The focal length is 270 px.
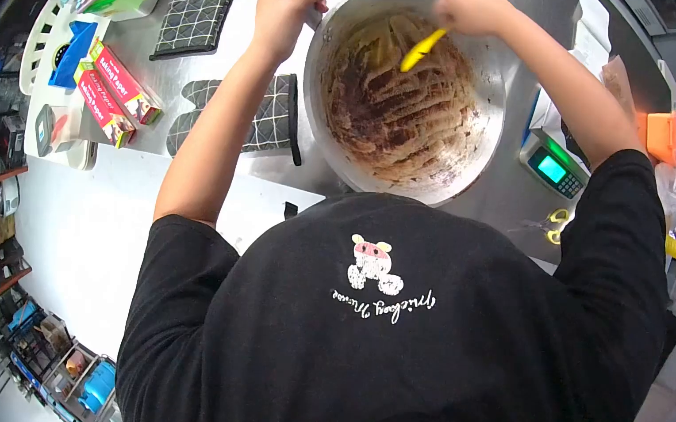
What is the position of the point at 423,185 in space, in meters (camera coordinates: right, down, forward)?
(0.145, -0.044, 0.447)

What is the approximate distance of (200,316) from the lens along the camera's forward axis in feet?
0.526

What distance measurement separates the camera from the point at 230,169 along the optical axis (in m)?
0.293

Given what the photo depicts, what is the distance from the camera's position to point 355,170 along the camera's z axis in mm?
388

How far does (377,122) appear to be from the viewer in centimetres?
44.6

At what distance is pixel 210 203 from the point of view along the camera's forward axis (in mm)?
288

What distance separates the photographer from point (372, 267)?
20.2 cm

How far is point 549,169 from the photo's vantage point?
47.2 cm

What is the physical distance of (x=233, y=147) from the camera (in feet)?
0.896

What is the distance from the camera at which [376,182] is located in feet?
1.341

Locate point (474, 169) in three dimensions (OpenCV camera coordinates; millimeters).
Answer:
(247, -79, 448)

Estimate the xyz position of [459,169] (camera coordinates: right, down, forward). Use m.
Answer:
(0.221, -0.079, 0.457)
